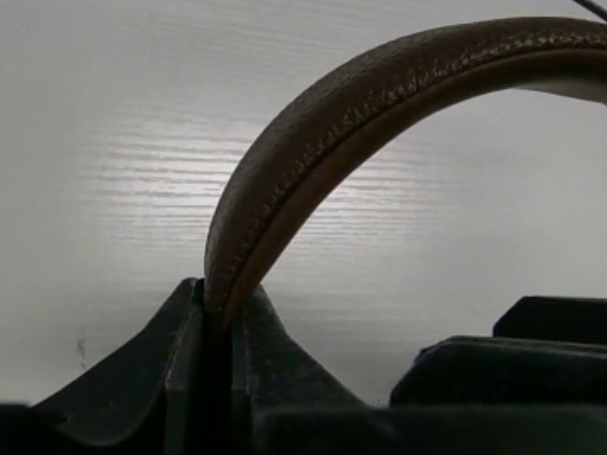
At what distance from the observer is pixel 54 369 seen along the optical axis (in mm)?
232

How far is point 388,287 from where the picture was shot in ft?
0.931

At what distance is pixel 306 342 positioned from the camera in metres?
0.266

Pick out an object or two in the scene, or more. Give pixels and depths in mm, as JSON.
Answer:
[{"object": "brown headband", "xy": [412, 88], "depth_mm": 116}]

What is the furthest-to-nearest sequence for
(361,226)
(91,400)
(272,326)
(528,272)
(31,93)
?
(528,272) > (361,226) > (31,93) > (272,326) > (91,400)

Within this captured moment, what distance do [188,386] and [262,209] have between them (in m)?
0.038

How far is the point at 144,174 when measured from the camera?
0.846 feet

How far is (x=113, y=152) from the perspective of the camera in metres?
0.255

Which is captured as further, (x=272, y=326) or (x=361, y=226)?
(x=361, y=226)

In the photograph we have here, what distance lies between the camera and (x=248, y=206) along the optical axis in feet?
0.386

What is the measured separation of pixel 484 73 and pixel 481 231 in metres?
0.195

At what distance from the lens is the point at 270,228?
0.116 m

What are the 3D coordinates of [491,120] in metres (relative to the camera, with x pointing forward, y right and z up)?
(0.320, 0.088, 0.051)

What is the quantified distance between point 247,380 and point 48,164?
188mm

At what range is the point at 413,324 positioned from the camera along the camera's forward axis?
284 millimetres

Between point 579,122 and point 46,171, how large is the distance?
254mm

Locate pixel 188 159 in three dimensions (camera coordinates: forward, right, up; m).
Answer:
(0.265, -0.047, 0.028)

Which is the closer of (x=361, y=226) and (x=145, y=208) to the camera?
(x=145, y=208)
